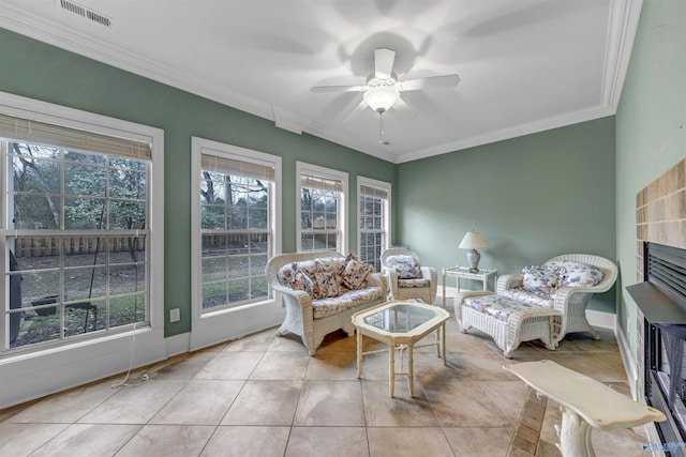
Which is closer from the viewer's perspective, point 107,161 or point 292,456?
point 292,456

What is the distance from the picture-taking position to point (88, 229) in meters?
2.17

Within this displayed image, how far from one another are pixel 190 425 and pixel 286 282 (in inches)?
54.6

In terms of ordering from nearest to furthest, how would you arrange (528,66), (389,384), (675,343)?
(675,343)
(389,384)
(528,66)

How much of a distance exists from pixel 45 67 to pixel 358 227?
3759mm

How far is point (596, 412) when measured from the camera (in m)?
1.02

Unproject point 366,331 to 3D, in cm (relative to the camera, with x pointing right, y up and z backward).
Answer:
(18, -83, -210)

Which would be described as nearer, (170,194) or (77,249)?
(77,249)

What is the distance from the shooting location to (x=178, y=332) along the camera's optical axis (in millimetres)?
2574

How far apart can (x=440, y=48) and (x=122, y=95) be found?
8.90ft

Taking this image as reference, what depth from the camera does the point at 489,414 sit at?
173 centimetres

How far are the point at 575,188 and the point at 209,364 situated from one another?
4.66m

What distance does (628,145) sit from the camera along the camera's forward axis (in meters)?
2.35

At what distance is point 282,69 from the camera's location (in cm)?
242

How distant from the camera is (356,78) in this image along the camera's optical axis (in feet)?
8.35

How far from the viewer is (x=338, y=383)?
208 centimetres

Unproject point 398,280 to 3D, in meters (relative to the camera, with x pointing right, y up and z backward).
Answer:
(0.80, -0.76, -3.77)

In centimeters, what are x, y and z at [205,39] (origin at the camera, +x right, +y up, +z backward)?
(-109, 150, -206)

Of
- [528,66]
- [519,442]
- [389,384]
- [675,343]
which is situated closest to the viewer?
[675,343]

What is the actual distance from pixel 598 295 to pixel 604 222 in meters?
0.90

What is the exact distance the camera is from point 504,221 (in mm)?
3938

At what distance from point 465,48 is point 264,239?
2.82 meters

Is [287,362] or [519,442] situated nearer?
[519,442]
